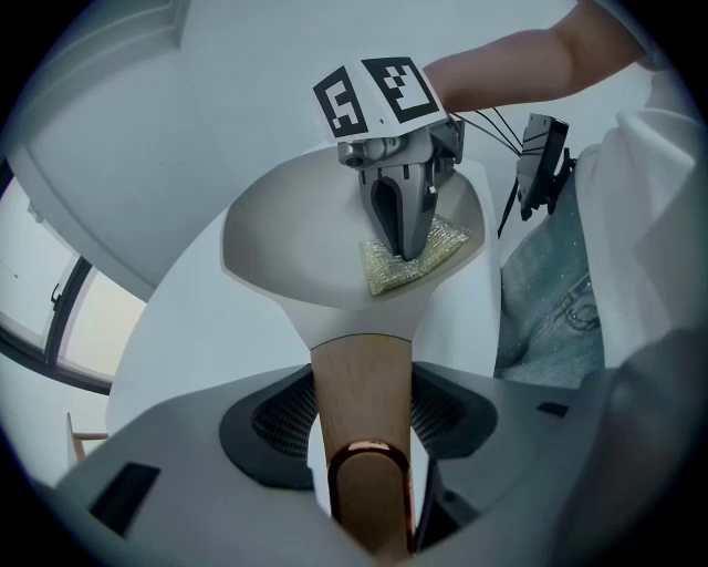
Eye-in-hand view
Let me know the depth of the scrubber at (436, 250). A rough figure will do.
Answer: 177 millimeters
Let me know the depth of the spot at (404, 161). A rough figure will do.
Answer: 130 millimeters
Let me know the depth of the spot at (485, 196). A rough figure will do.
Answer: 291 millimeters
Let me know the depth of the spot at (299, 357). A rough figure will do.
Answer: 189 millimeters
Let me know the depth of the spot at (495, 173). A rough figure will do.
Answer: 417 millimeters
Let me know the depth of the spot at (367, 200). A rough figure will do.
Answer: 196 millimeters
